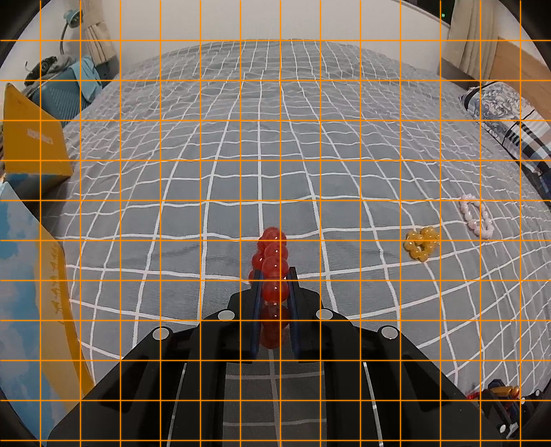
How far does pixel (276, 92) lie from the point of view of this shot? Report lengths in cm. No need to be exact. approximately 41 cm
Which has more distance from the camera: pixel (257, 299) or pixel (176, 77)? pixel (176, 77)
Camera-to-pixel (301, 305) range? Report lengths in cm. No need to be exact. approximately 9 cm
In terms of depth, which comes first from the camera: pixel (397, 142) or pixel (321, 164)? pixel (321, 164)
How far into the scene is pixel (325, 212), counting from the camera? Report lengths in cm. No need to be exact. approximately 18 cm
